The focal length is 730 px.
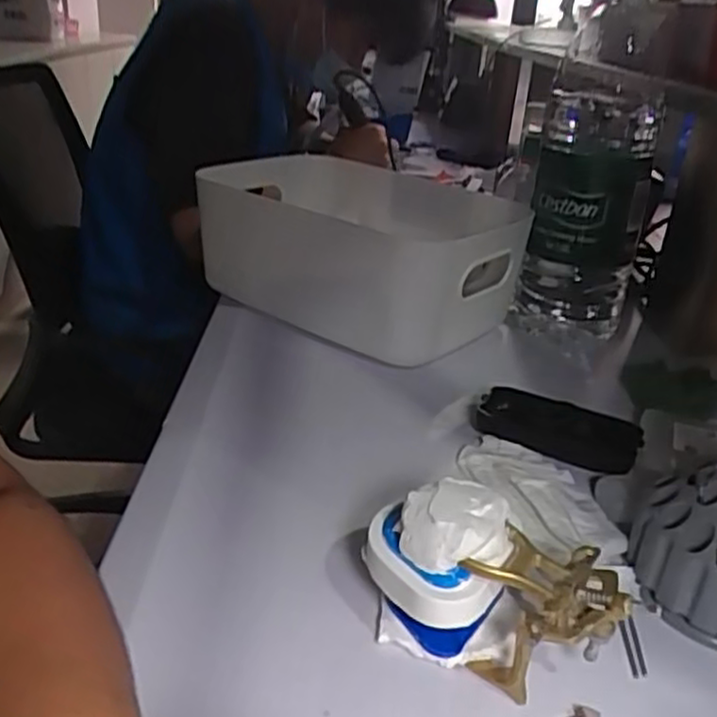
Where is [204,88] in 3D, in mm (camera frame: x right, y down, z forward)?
(-229, -402, 1089)

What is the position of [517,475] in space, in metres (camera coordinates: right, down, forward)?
(0.099, 0.073, 0.457)

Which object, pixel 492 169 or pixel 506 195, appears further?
pixel 492 169

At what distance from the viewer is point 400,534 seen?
34.8 cm

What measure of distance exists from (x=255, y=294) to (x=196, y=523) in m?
0.310

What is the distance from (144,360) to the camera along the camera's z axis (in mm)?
1058

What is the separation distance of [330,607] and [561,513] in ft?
0.502

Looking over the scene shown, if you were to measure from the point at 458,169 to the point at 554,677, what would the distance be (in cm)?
113.0

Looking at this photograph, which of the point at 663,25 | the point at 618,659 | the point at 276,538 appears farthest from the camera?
the point at 663,25

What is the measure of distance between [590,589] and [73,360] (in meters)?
0.940

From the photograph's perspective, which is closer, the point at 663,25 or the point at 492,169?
the point at 663,25

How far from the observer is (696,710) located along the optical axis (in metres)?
0.339

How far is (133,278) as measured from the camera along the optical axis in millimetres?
1024

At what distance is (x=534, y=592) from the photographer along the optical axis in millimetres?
323

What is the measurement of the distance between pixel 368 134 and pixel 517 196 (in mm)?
399

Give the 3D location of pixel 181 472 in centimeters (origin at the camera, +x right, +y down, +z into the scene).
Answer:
(-11.7, 7.5, 48.5)

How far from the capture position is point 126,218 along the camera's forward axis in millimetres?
1004

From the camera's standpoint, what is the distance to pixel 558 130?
675 mm

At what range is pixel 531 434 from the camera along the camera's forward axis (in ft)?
1.698

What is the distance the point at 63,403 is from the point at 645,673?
0.958 m

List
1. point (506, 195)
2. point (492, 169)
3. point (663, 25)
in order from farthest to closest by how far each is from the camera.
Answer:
point (492, 169), point (663, 25), point (506, 195)

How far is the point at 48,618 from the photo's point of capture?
27.2cm
